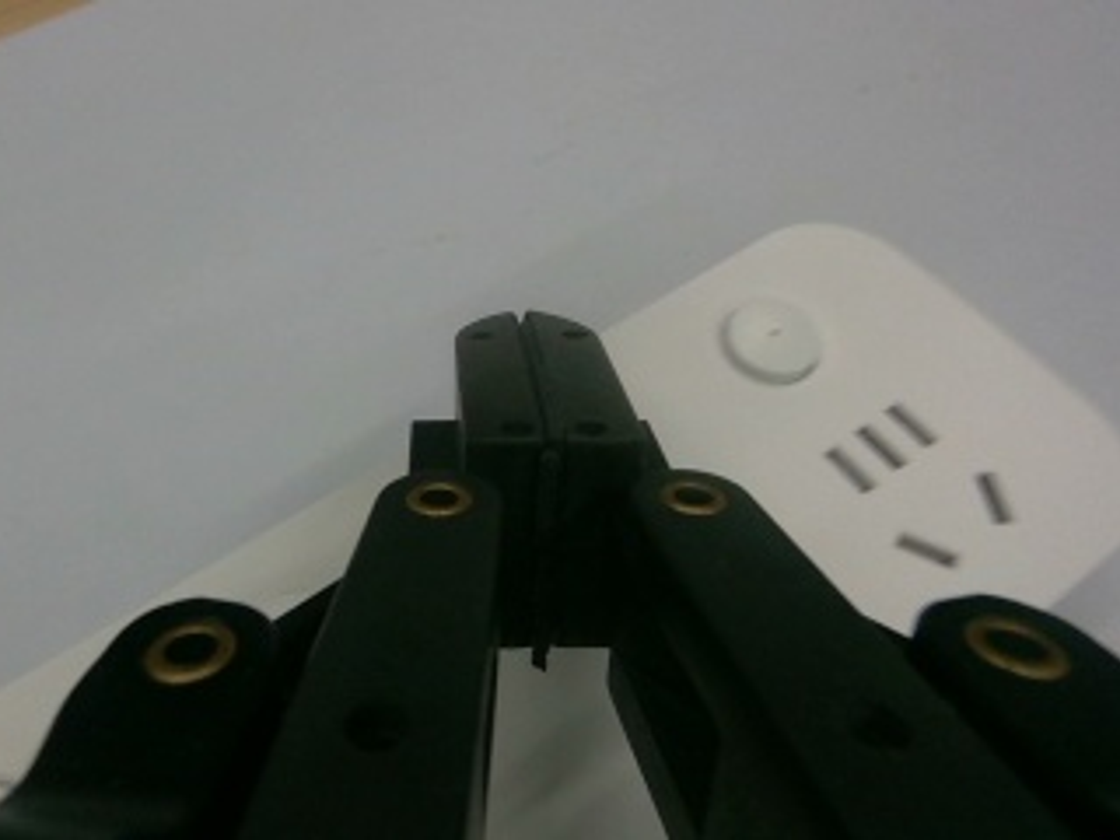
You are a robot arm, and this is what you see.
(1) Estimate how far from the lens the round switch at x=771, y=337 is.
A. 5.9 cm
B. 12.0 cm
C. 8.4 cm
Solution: B.
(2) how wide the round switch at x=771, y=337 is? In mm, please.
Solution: 15 mm
